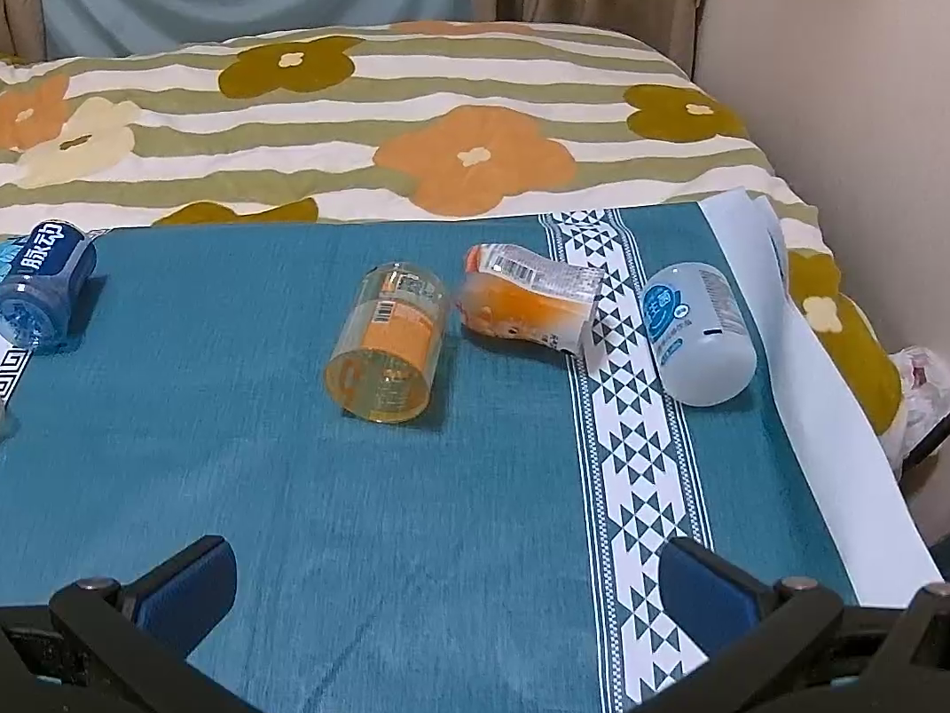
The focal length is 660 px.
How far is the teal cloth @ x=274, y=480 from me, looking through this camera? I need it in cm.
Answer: Around 37 cm.
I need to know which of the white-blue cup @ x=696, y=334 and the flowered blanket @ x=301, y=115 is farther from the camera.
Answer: The flowered blanket.
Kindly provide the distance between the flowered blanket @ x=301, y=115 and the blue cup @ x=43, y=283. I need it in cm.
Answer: Around 71 cm.
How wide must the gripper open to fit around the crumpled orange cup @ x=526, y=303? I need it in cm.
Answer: Around 5 cm.
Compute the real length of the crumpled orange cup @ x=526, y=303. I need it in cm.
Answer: Around 8 cm.
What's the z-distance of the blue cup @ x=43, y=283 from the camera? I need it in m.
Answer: Around 0.40 m.
